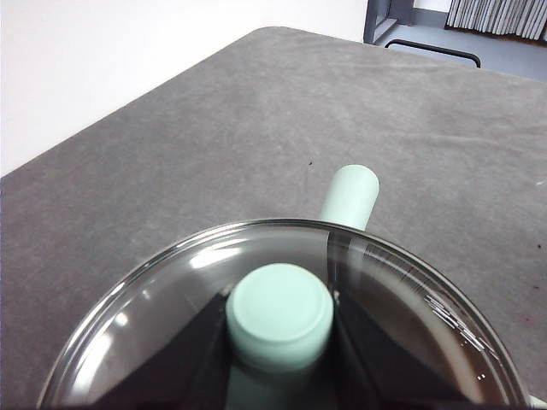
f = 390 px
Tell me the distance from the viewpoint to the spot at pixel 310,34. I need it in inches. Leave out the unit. 29.2
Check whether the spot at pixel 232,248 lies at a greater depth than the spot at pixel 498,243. No.
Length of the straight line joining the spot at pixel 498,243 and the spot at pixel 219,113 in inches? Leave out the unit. 14.6
